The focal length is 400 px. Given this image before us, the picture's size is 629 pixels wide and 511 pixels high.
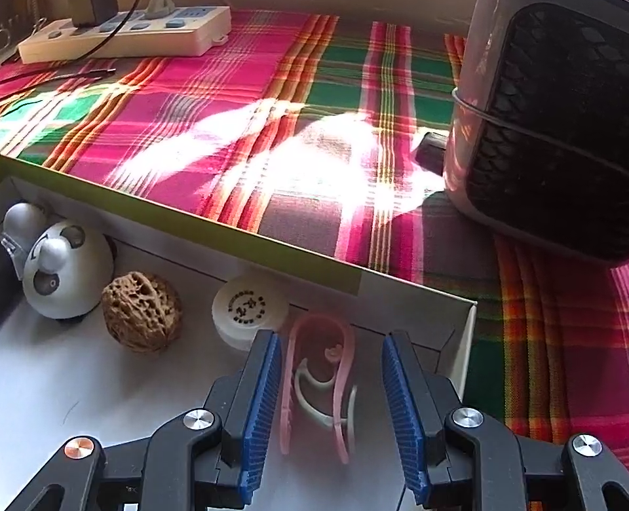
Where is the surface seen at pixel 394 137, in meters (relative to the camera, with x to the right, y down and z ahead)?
(0.049, -0.072, 0.236)

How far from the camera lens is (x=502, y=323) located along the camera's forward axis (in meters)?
0.154

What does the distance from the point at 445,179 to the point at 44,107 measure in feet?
1.017

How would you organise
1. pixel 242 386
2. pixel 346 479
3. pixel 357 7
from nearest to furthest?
pixel 242 386
pixel 346 479
pixel 357 7

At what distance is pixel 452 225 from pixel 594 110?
0.089m

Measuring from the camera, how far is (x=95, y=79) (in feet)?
0.948

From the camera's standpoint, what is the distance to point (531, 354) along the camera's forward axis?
14.3 centimetres

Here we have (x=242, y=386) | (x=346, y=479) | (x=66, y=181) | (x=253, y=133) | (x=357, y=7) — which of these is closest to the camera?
(x=242, y=386)

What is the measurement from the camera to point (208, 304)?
15.5 cm

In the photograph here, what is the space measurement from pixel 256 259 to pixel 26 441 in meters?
0.118

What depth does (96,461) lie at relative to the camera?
0.210 feet

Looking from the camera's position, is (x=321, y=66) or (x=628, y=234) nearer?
(x=628, y=234)

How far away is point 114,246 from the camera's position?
0.551 ft

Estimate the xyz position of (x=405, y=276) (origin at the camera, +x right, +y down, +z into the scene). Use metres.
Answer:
(0.039, 0.009, 0.169)

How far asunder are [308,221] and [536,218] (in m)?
0.105

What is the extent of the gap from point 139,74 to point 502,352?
32.4 cm

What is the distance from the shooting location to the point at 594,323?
0.153m

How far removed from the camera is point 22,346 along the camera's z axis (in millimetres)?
138

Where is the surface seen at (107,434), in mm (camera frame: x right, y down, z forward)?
(-74, 64, 120)

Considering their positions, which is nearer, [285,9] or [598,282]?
[598,282]

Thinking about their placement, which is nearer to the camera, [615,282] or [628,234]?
[628,234]

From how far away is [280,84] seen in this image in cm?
27.5

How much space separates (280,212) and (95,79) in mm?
239
